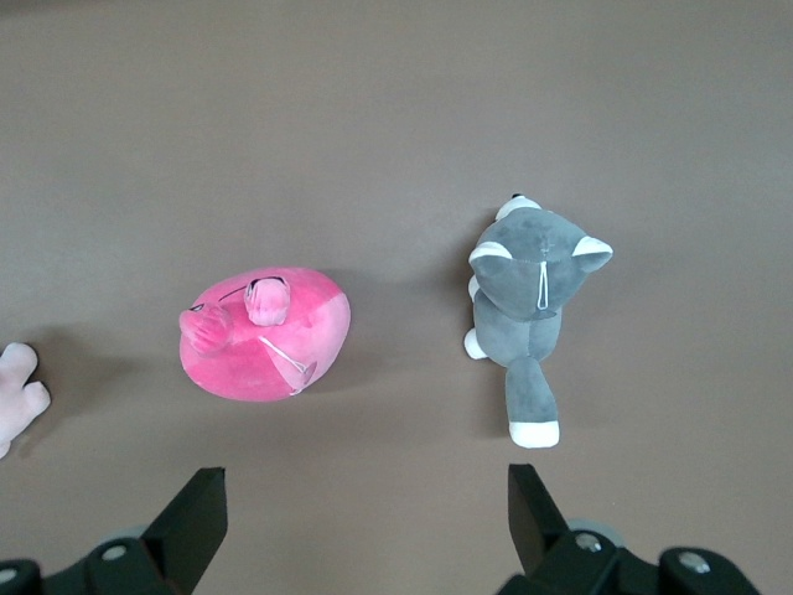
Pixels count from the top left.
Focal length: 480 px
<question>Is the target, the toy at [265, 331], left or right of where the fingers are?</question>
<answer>Left.</answer>
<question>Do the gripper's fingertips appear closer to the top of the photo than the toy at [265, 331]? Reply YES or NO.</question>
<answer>NO.</answer>
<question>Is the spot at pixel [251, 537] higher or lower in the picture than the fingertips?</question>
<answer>Lower.</answer>
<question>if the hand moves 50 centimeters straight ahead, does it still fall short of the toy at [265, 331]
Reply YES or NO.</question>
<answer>NO.</answer>
